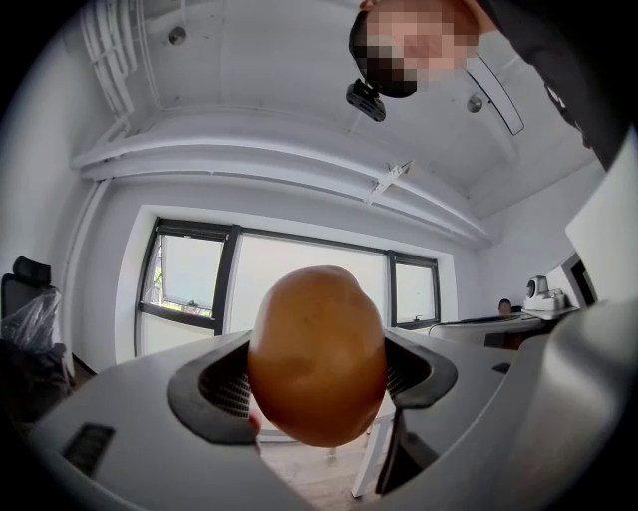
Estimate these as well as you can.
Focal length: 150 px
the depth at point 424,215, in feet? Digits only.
4.1
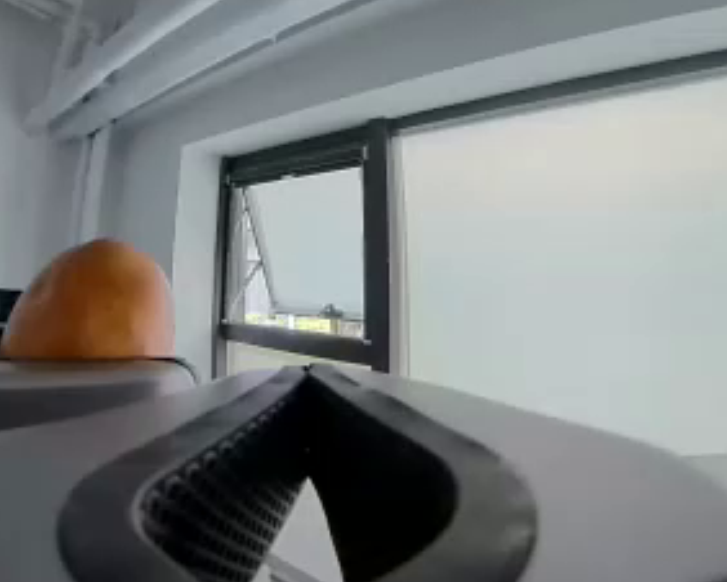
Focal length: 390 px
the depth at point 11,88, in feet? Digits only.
5.0
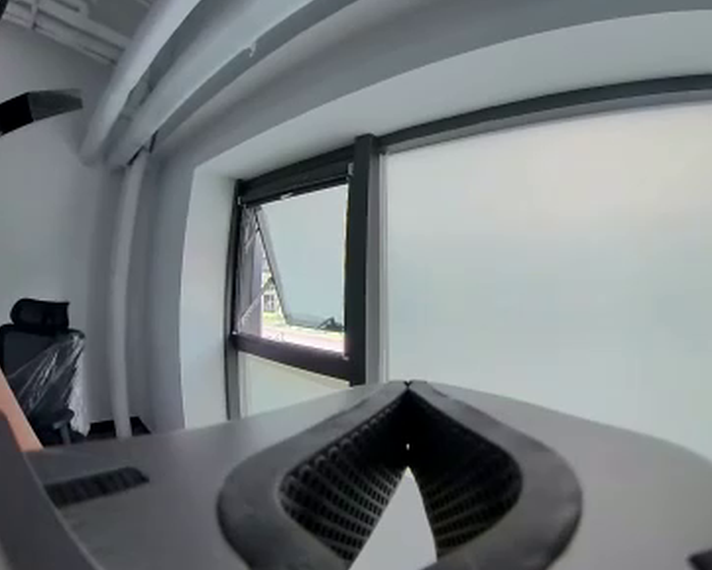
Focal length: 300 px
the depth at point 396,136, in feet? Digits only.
3.3
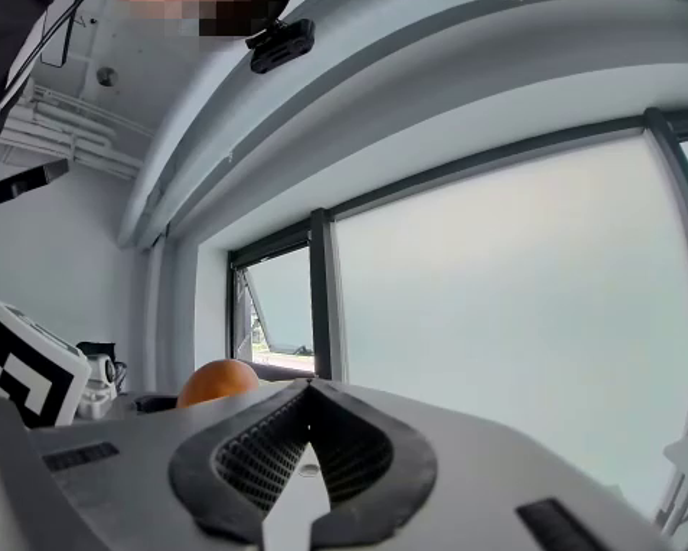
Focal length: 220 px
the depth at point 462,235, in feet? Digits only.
2.7
